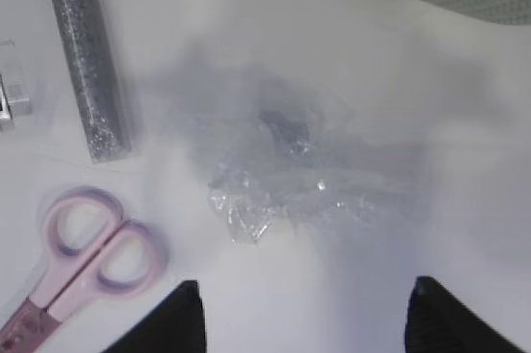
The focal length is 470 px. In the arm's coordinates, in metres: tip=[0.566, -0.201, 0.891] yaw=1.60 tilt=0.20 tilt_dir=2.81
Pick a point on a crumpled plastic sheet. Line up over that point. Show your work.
Crumpled plastic sheet: at (292, 187)
Spot straight below the gripper: (284, 198)
Gap right in the image ≈ 0.004 m
Gap up in the image ≈ 0.005 m
Image right, in the arm's axes = (cos(yaw), sin(yaw)) = (cos(1.60), sin(1.60)) = (-0.029, 1.000)
Image up, in the arm's axes = (-sin(yaw), cos(yaw)) = (-1.000, -0.029)
Move = gap right · image right + gap up · image up = 0.004 · (-0.029, 1.000) + 0.005 · (-1.000, -0.029) = (-0.005, 0.004) m
Goal = tip + move = (0.566, -0.201) + (-0.005, 0.004) = (0.561, -0.197) m
Length of the move = √((-0.005)² + 0.004²) = 0.006 m
Lined up already (within 0.02 m)? 0.006 < 0.02, so yes
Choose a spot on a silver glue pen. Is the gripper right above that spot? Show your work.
Silver glue pen: at (89, 73)
Spot straight below the gripper: (284, 198)
Gap right in the image ≈ -0.078 m
Gap up in the image ≈ 0.055 m
Image right, in the arm's axes = (cos(yaw), sin(yaw)) = (cos(1.60), sin(1.60)) = (-0.029, 1.000)
Image up, in the arm's axes = (-sin(yaw), cos(yaw)) = (-1.000, -0.029)
Move = gap right · image right + gap up · image up = -0.078 · (-0.029, 1.000) + 0.055 · (-1.000, -0.029) = (-0.053, -0.080) m
Goal = tip + move = (0.566, -0.201) + (-0.053, -0.080) = (0.513, -0.281) m
Length of the move = √((-0.053)² + (-0.080)²) = 0.096 m
Lined up (within 0.02 m)? 0.096 ≥ 0.02, so no
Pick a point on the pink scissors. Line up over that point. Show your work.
Pink scissors: at (81, 265)
Spot straight below the gripper: (284, 198)
Gap right in the image ≈ -0.089 m
Gap up in the image ≈ -0.026 m
Image right, in the arm's axes = (cos(yaw), sin(yaw)) = (cos(1.60), sin(1.60)) = (-0.029, 1.000)
Image up, in the arm's axes = (-sin(yaw), cos(yaw)) = (-1.000, -0.029)
Move = gap right · image right + gap up · image up = -0.089 · (-0.029, 1.000) + (-0.026) · (-1.000, -0.029) = (0.029, -0.088) m
Goal = tip + move = (0.566, -0.201) + (0.029, -0.088) = (0.595, -0.289) m
Length of the move = √(0.029² + (-0.088)²) = 0.093 m
Lined up already (within 0.02 m)? 0.093 ≥ 0.02, so no
